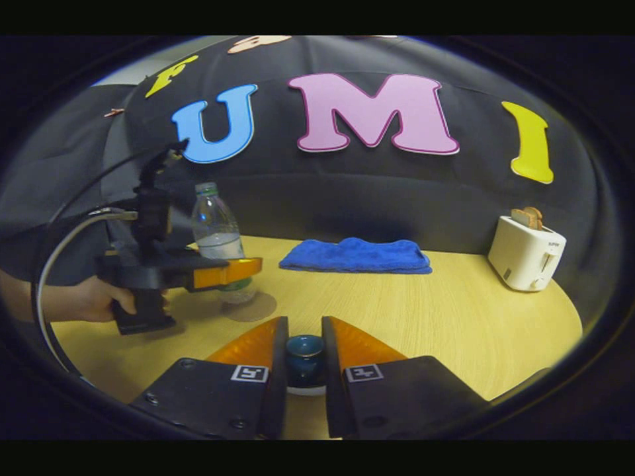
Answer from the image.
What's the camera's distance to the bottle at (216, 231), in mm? 258 mm
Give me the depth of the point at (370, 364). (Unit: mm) 73 mm
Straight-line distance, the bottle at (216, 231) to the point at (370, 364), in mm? 252 mm
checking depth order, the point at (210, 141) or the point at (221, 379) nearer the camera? the point at (221, 379)
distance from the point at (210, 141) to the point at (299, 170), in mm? 294 mm
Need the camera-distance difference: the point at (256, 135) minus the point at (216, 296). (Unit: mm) 95 mm
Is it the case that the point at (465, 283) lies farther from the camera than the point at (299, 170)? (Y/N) N
